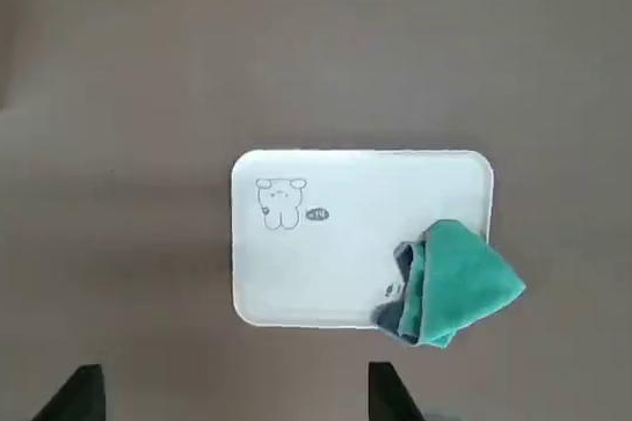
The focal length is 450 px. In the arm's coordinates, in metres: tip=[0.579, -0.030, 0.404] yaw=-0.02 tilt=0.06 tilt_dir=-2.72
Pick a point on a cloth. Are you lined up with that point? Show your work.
Cloth: at (460, 282)
Spot straight below the gripper: (277, 206)
Error right in the image ≈ 0.210 m
Error up in the image ≈ -0.081 m
Image right, in the arm's axes = (cos(yaw), sin(yaw)) = (cos(-0.02), sin(-0.02)) = (1.000, -0.020)
Image up, in the arm's axes = (-sin(yaw), cos(yaw)) = (0.020, 1.000)
Move = error right · image right + error up · image up = 0.210 · (1.000, -0.020) + (-0.081) · (0.020, 1.000) = (0.208, -0.085) m
New position = tip + move = (0.579, -0.030) + (0.208, -0.085) = (0.787, -0.115) m
Length of the move = √(0.208² + (-0.085)²) = 0.225 m
Lined up (within 0.02 m)? 0.225 ≥ 0.02, so no
